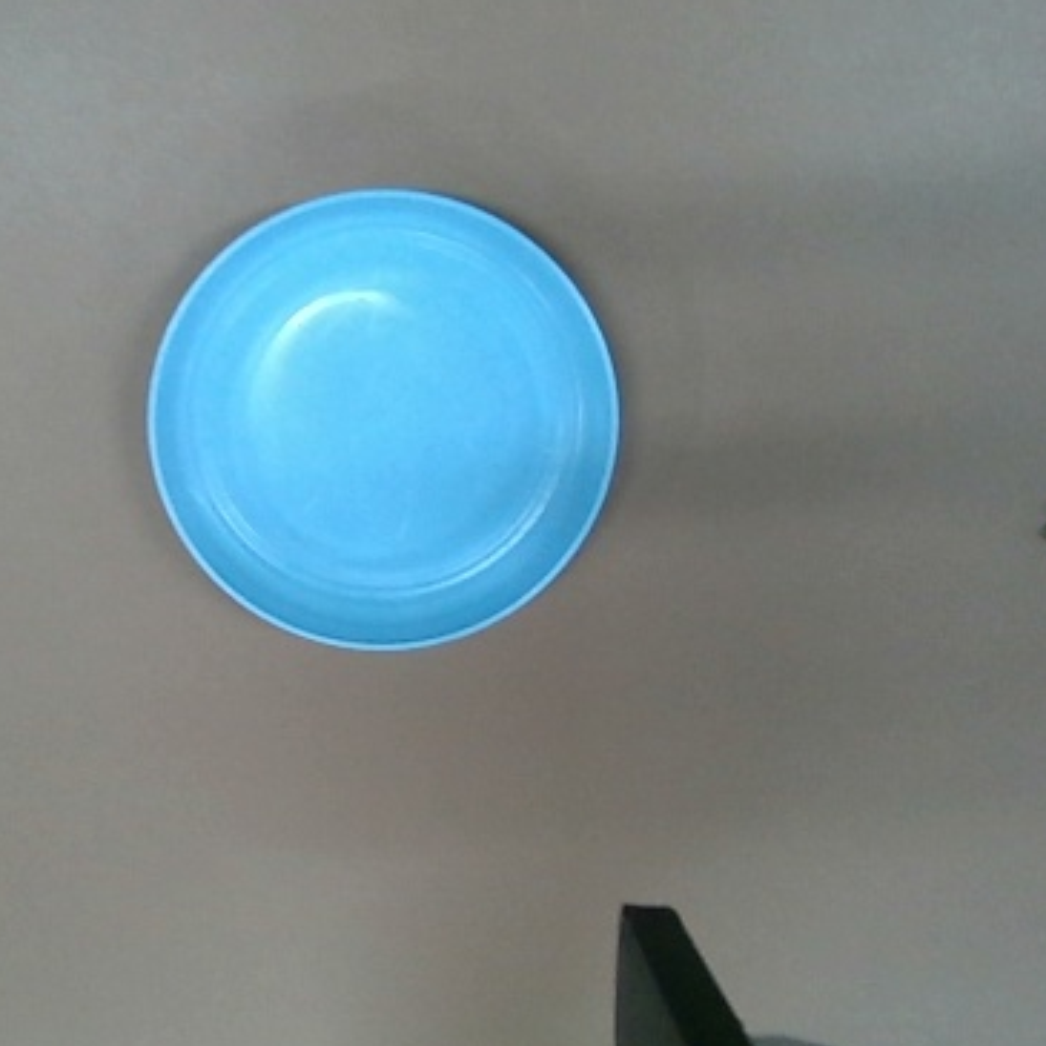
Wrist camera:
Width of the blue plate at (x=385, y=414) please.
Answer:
Around 19.9 centimetres.
